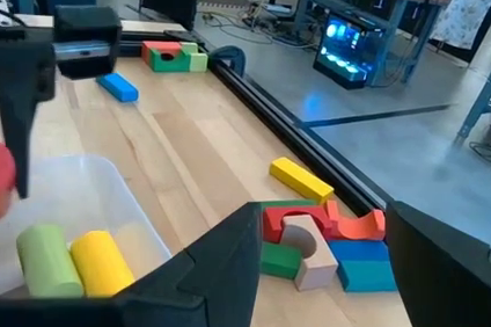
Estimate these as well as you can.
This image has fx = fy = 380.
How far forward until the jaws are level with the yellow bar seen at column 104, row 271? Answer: Close to 11.7 cm.
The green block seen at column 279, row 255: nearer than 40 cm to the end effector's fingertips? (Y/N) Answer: Y
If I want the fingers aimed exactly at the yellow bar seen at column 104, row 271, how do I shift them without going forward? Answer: Go 13.3 cm to the left and 10.4 cm down.
